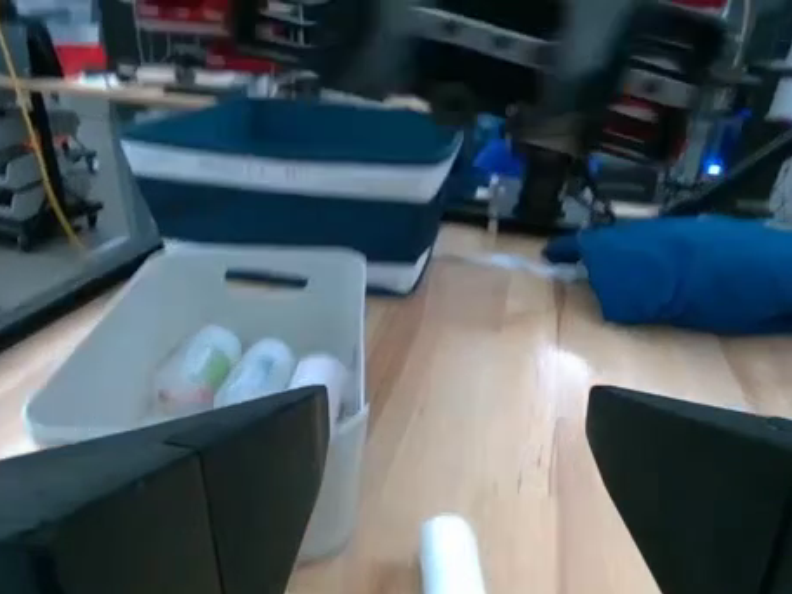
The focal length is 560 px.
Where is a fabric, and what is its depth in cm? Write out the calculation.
Location: (711, 275)
Edge pixels: (750, 332), (768, 227)
Span in the image = sqrt((768 - 750)^2 + (332 - 227)^2) = 107 px
Real span: about 9.2 cm
Distance = focal length * real span / span in the image = 560 * 9.2 / 107 = 48.1 cm
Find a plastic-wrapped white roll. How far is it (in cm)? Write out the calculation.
Location: (448, 556)
Edge pixels: (423, 572), (480, 568)
Span in the image = sqrt((480 - 423)^2 + (572 - 568)^2) = 57 px
Real span: about 2.4 cm
Distance = focal length * real span / span in the image = 560 * 2.4 / 57 = 23.6 cm
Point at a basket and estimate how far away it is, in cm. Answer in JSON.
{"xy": [190, 289], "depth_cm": 38.0}
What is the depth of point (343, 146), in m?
0.689
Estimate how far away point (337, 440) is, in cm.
22.8
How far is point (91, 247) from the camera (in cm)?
270.4
